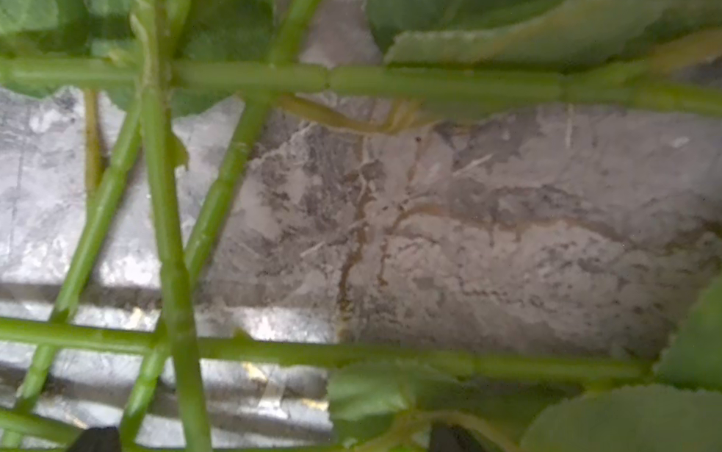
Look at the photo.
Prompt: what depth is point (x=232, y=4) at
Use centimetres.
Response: The depth is 8.8 centimeters.

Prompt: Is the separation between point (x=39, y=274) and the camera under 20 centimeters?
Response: yes

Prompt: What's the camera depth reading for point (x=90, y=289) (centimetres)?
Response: I'd say 11.2 centimeters.

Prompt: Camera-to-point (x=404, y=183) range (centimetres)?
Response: The depth is 10.8 centimeters.

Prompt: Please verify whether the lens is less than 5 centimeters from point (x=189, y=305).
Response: no

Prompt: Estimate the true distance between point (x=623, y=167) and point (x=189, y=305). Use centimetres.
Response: About 9.2 centimeters, straight-line.

